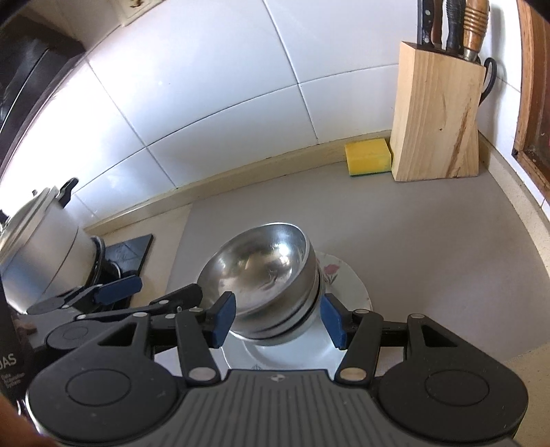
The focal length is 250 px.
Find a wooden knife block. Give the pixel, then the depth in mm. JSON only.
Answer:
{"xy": [437, 120], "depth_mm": 284}

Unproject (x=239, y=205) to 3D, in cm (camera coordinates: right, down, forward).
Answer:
(-7.0, -5.5, 45.0)

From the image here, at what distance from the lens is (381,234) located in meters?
0.33

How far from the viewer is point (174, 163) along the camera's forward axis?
17.58 inches

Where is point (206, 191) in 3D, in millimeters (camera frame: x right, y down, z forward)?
(-144, -89, 489)

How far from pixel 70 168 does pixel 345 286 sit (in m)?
0.57

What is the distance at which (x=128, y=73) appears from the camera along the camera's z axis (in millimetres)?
282

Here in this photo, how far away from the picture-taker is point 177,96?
338 mm

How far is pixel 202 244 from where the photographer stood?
0.42m

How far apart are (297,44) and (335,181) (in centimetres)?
23.0

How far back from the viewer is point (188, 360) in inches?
2.40

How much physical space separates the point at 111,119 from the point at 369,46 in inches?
17.29

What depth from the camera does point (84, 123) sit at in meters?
0.33

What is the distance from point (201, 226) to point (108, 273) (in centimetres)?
22.7

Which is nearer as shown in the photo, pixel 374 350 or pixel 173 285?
pixel 374 350

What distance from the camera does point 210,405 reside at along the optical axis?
4.4cm

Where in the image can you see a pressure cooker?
(41, 241)

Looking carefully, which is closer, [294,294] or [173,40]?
[294,294]

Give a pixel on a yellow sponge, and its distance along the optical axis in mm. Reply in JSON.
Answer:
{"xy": [370, 156], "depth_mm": 380}

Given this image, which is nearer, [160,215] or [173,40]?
[173,40]
